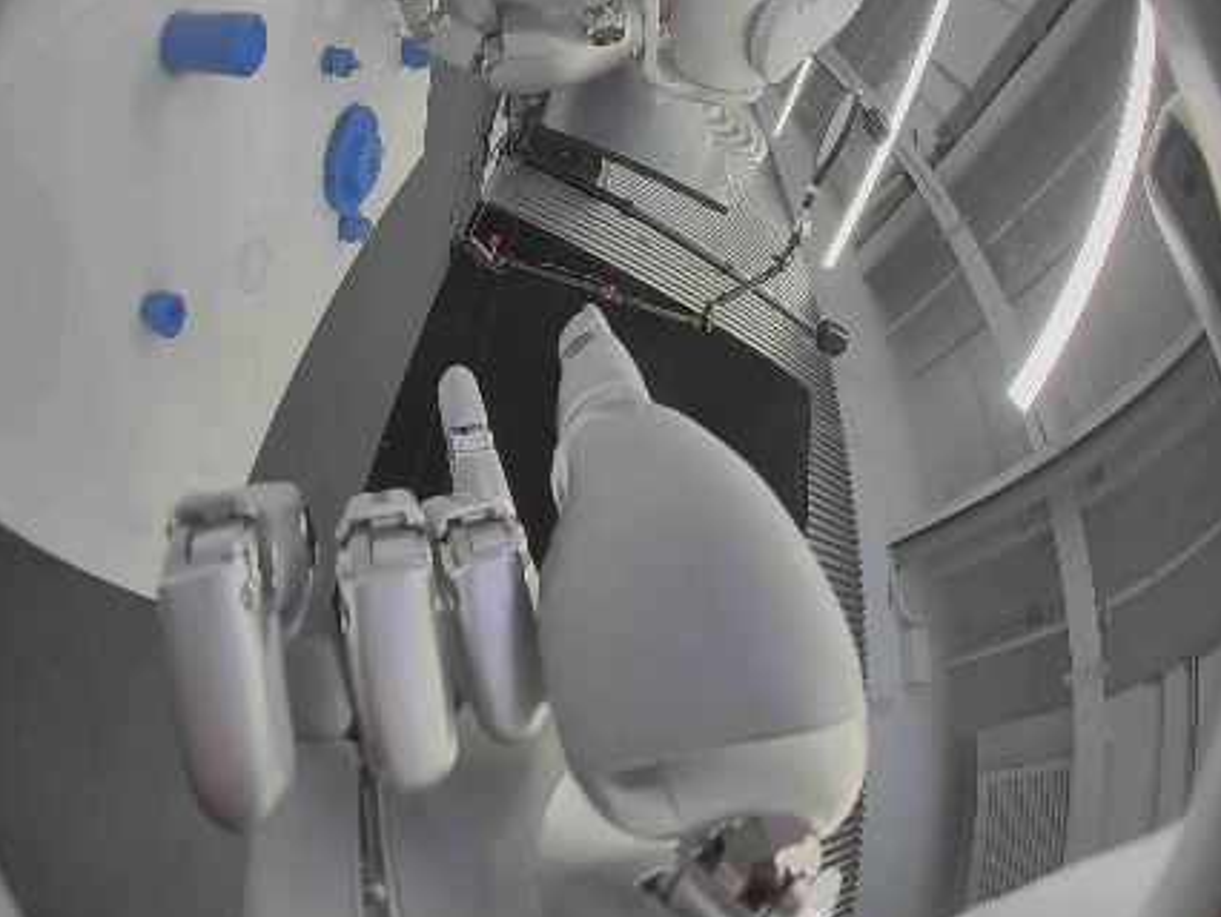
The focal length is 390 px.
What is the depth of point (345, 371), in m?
0.340
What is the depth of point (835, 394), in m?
1.783
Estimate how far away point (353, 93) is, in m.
0.186
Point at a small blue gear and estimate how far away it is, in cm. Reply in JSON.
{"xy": [356, 147], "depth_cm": 19.9}
